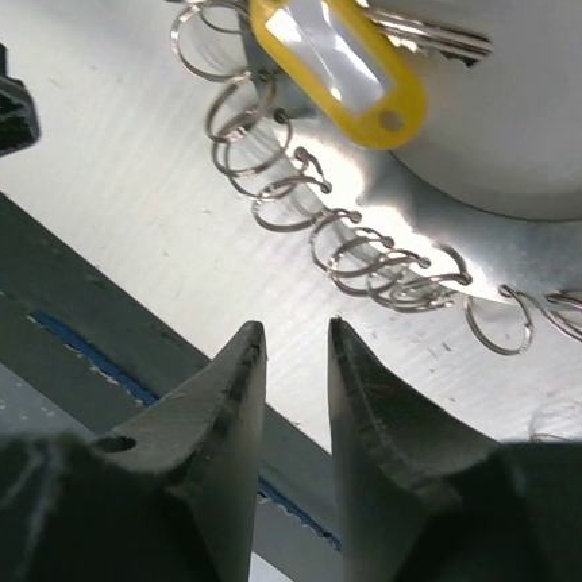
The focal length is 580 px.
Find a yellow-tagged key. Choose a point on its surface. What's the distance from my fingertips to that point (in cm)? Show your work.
Where the fingertips would meet: pixel (295, 332), depth: about 14.9 cm
Yellow-tagged key: pixel (313, 29), depth: about 13.1 cm
Forward = object depth - fingertip depth = 13.1 - 14.9 = -1.8 cm
Right of the fingertips: about 0.4 cm
Down from the fingertips: about -7.1 cm
Distance = sqrt(forward^2 + right^2 + down^2) = sqrt((-1.8)^2 + 0.4^2 + (-7.1)^2) = 7.3 cm
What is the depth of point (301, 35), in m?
0.133
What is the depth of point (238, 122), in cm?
16.3
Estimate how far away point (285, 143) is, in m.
0.163
